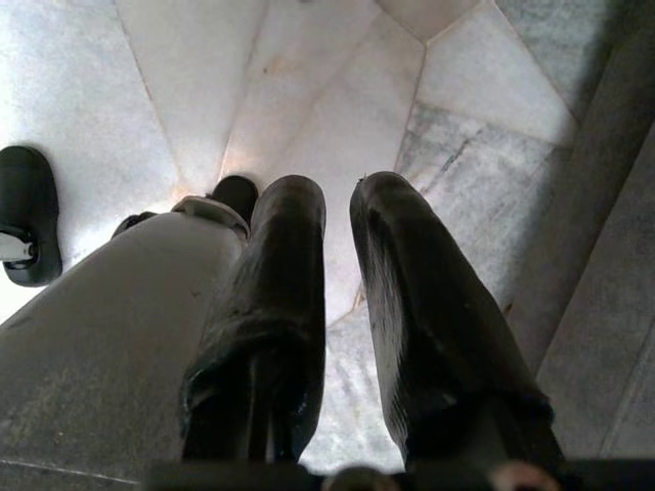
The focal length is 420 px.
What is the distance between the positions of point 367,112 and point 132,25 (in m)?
0.342

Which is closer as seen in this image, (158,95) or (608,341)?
(608,341)

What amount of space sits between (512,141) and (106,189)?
2.000ft

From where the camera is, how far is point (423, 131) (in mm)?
621

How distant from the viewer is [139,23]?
55.8cm

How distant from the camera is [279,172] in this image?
0.605 meters

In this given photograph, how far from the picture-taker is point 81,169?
58.1 centimetres

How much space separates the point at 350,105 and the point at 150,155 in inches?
11.55

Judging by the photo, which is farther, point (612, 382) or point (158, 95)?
point (158, 95)

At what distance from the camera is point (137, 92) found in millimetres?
570

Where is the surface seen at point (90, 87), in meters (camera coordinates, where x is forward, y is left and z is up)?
(0.564, 0.324, 0.209)

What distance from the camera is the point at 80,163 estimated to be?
579 millimetres

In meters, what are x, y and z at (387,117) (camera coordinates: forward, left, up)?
(0.610, -0.088, 0.182)

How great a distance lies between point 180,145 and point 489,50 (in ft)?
1.548

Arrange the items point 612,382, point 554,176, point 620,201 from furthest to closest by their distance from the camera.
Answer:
point 554,176 → point 620,201 → point 612,382

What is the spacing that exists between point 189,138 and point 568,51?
57.5cm

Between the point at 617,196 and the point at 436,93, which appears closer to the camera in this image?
the point at 617,196

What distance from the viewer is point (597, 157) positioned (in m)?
0.599

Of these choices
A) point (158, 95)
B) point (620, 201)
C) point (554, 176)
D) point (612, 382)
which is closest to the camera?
point (612, 382)

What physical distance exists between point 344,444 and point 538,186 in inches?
21.17

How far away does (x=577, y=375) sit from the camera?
0.464m

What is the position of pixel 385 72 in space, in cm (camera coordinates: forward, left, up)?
(60.0, -8.4, 24.4)

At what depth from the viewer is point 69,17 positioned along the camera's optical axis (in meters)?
0.551
